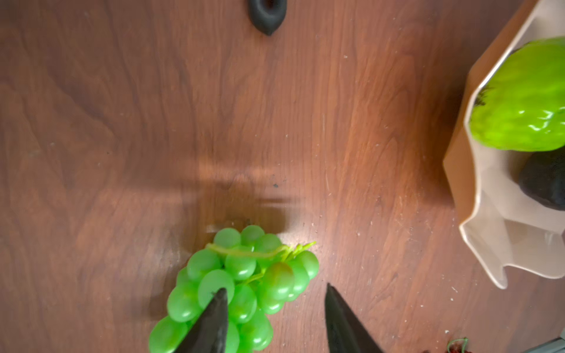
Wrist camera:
<question>Is the gap between the fingertips and the fruit bowl at 511,231 smaller than 50 centimetres? Return a boolean.</question>
<answer>True</answer>
